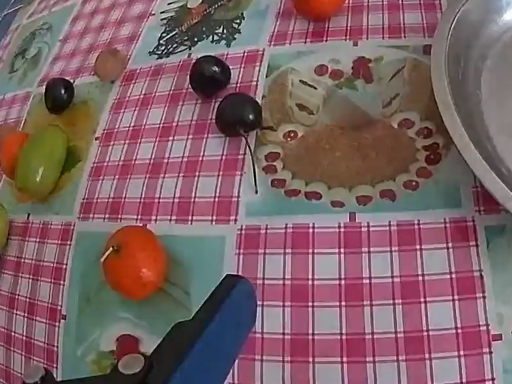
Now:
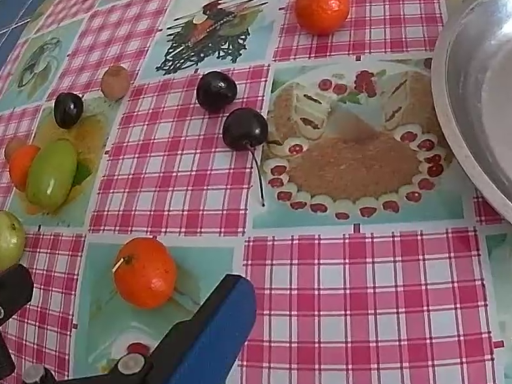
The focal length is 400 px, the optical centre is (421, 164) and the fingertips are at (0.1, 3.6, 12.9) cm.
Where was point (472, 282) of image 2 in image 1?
[470, 273]
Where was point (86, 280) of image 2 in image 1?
[75, 269]
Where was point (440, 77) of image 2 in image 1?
[439, 64]
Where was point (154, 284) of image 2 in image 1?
[144, 274]
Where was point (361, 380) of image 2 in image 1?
[357, 373]
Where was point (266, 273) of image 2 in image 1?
[258, 262]
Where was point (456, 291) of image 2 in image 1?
[453, 283]
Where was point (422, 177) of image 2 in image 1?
[419, 165]
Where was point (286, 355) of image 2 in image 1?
[279, 347]
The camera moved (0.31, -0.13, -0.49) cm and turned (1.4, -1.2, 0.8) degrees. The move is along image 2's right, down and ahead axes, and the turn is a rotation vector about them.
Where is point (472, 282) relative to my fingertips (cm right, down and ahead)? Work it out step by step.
In image 1: (470, 273)
Lens distortion: small
Corrected for the turn = (470, 273) rotated by (-1.4, 1.2, -0.8) degrees = (481, 283)
Parallax in x = 481 - 472 = 9 px, too small to triangulate
Depth ~ 18.7 cm
Right of the camera ~ 2.5 cm
Down from the camera ~ 5.8 cm
Offset = (right, down, depth) - fingertips = (2.5, 5.8, 18.7) - (0.1, 3.6, 12.9) = (2.4, 2.2, 5.8) cm
Would closing now pinch that exact spot? no
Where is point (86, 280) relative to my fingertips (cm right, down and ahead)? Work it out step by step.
In image 1: (75, 269)
Lens distortion: too large to triangulate
Depth ~ 17.3 cm
Right of the camera ~ -20.5 cm
Down from the camera ~ 7.1 cm
Offset = (right, down, depth) - fingertips = (-20.5, 7.1, 17.3) - (0.1, 3.6, 12.9) = (-20.6, 3.5, 4.4) cm
Would closing now pinch that exact spot? no
